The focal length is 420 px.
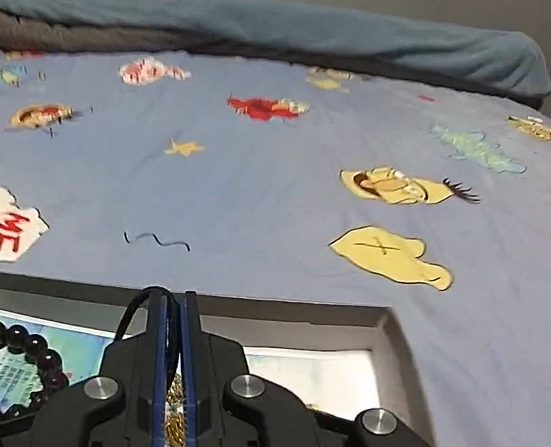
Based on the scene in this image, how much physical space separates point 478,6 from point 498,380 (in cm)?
230.6

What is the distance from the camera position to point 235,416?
75mm

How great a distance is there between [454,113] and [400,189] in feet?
1.344

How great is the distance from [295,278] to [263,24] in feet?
2.785

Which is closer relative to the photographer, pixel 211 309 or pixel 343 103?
pixel 211 309

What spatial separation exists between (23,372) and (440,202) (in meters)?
0.401

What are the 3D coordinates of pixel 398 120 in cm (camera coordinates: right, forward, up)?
(20.9, 65.4, 16.3)

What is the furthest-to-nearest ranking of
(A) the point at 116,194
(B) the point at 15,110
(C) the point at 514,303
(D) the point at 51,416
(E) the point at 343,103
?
1. (E) the point at 343,103
2. (B) the point at 15,110
3. (A) the point at 116,194
4. (C) the point at 514,303
5. (D) the point at 51,416

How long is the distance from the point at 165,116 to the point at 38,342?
0.428 m

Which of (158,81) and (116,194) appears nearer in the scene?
(116,194)

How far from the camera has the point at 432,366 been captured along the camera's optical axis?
8.99 inches

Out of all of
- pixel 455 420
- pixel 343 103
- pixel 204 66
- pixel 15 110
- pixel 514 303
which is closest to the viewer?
pixel 455 420

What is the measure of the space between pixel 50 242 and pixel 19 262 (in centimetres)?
3.2

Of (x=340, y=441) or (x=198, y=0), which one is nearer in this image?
(x=340, y=441)

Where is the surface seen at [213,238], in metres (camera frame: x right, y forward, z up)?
(-0.048, 0.322, -0.012)

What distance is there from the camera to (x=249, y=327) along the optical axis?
0.726 feet

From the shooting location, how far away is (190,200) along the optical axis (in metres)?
0.372

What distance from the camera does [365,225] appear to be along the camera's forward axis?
0.361m

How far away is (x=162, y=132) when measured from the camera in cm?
51.1

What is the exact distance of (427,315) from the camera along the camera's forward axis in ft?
0.877

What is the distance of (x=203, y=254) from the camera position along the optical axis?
30.2 centimetres

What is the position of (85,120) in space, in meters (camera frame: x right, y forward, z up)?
(-0.259, 0.521, 0.143)

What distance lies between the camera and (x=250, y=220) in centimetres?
35.1
